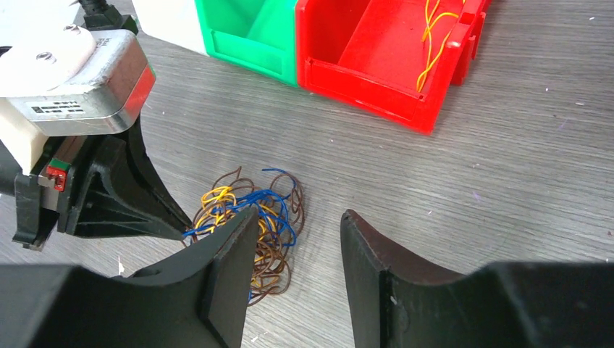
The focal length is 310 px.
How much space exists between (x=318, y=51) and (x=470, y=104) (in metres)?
0.128

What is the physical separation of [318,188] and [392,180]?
64 millimetres

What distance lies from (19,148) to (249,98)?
216 mm

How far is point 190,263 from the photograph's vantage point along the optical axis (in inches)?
3.20

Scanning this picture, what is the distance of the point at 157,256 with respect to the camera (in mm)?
339

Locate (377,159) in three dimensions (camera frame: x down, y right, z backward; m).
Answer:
(-0.016, 0.062, -0.263)

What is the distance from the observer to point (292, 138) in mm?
301

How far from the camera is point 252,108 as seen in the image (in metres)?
0.328

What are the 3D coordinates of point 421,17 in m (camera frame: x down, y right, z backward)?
(-0.139, 0.102, -0.270)

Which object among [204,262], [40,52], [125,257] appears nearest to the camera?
[204,262]

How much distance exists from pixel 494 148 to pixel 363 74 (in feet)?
0.366

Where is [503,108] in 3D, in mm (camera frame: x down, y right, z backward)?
(-52, 150, -232)

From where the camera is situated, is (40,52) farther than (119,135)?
No

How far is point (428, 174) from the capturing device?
24.4 cm

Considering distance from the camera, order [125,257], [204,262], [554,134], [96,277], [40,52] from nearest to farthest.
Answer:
[96,277] → [204,262] → [40,52] → [554,134] → [125,257]

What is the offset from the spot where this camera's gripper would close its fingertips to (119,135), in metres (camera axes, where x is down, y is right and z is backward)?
(-0.043, -0.105, -0.033)

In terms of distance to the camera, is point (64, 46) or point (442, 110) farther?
point (442, 110)

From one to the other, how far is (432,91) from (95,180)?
0.209 meters

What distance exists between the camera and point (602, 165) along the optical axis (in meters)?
0.202

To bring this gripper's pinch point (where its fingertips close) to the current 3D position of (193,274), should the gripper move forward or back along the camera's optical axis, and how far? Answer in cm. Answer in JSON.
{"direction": "back", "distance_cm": 7.9}

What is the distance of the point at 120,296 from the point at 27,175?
15.3 centimetres

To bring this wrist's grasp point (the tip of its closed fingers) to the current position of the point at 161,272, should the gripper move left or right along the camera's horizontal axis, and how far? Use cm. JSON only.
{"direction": "left", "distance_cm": 3.0}

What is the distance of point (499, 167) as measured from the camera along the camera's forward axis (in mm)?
225

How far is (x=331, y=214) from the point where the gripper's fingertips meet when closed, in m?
0.124

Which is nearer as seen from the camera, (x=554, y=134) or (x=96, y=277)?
(x=96, y=277)

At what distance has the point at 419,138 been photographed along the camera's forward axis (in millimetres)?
252

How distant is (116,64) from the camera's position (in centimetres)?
12.0
